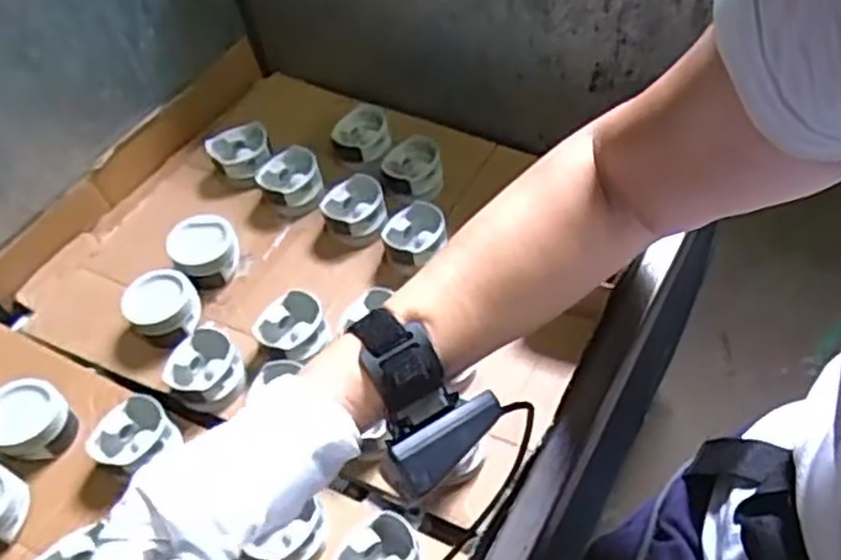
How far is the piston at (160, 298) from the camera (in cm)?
88.7
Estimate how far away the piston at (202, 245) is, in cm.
93.5
